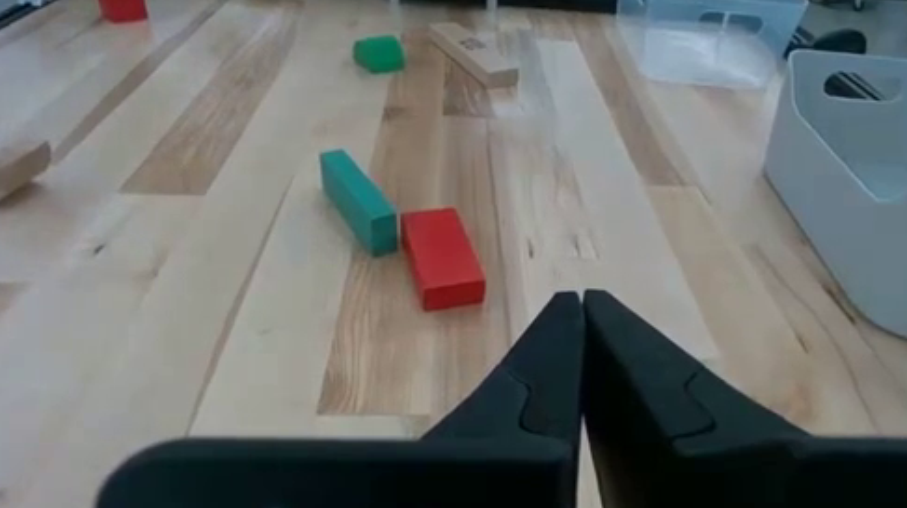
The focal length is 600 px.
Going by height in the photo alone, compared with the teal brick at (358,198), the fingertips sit lower.
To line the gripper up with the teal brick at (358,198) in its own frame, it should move 10cm left and 5cm down.
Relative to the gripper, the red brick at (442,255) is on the left.
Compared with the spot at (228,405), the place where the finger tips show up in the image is higher.
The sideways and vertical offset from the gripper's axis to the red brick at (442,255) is 5cm left and 7cm down.
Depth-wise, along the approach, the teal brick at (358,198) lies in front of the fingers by 20cm.
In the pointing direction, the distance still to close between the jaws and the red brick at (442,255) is 17cm.
